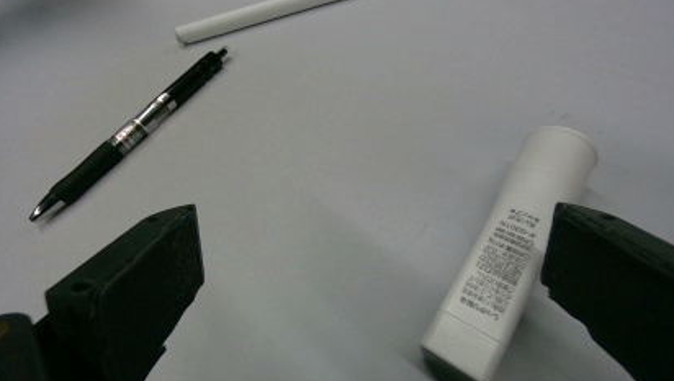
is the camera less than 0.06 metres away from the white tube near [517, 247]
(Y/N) N
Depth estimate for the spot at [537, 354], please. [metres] About 0.105 metres.
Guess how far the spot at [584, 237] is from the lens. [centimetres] 7.3 centimetres from the camera.
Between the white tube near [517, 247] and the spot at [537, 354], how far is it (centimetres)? That's roughly 3.3 centimetres.
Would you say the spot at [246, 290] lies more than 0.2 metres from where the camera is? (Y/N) N
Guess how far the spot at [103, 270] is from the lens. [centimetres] It's 6.1 centimetres away.
